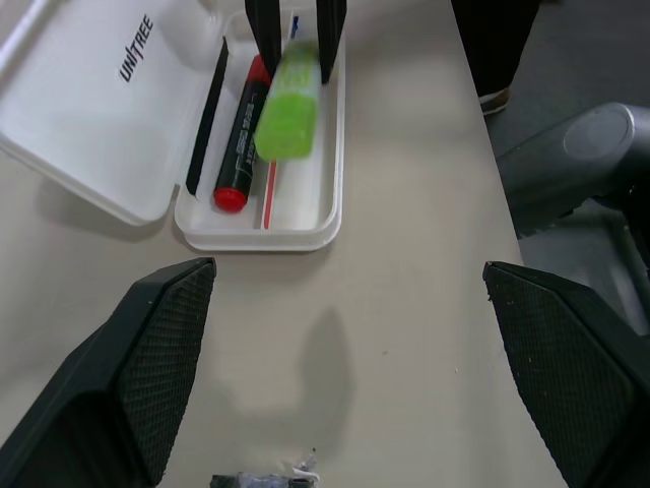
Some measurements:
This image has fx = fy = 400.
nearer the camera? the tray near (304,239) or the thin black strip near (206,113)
the tray

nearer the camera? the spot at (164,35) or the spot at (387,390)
the spot at (387,390)

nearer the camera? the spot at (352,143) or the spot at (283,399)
the spot at (283,399)

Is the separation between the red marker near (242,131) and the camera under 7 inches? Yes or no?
no

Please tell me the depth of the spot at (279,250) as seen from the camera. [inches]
about 8.5 inches

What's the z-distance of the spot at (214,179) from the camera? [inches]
about 9.4 inches

